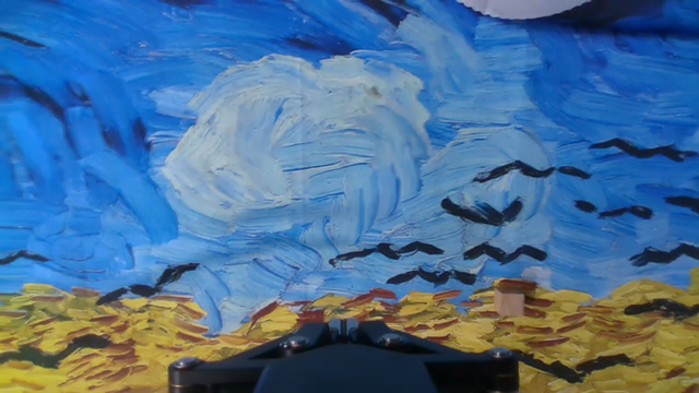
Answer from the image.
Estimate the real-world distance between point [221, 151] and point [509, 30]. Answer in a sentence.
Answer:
I'd say 26.5 cm.
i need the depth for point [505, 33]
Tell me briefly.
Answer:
Somewhere near 41.9 cm.
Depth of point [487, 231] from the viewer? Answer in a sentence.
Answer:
I'd estimate 43.5 cm.
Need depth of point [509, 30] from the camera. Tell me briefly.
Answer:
41.9 cm, roughly.
